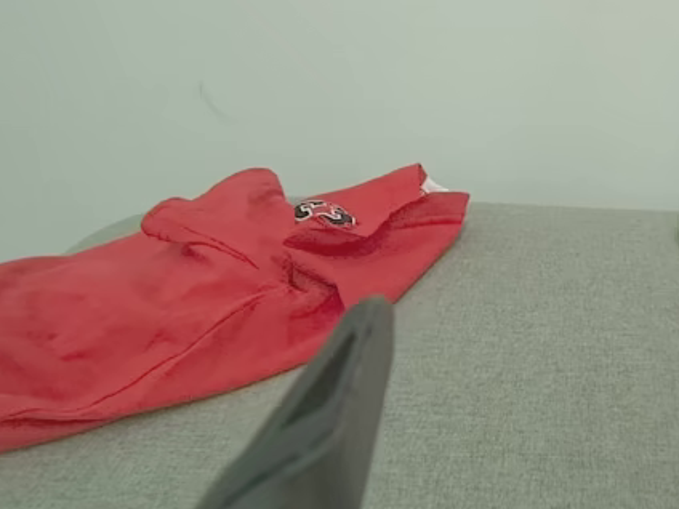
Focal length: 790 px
1. In this image, which is closer: the shorts @ [104, 332] or the spot at pixel [377, 56]?
A: the shorts @ [104, 332] B: the spot at pixel [377, 56]
A: the shorts @ [104, 332]
2. Which has the lower depth value, the spot at pixel [172, 479] or the spot at pixel [644, 175]?
A: the spot at pixel [172, 479] B: the spot at pixel [644, 175]
A: the spot at pixel [172, 479]
3. Between the spot at pixel [172, 479] and the shorts @ [104, 332], how far is it?
A: 6.5 inches B: 1.6 inches C: 13.0 inches D: 3.3 inches
D: 3.3 inches
4. Depth comparison between the spot at pixel [335, 389] and the spot at pixel [449, 223]: which is farther?
A: the spot at pixel [335, 389] B: the spot at pixel [449, 223]
B: the spot at pixel [449, 223]
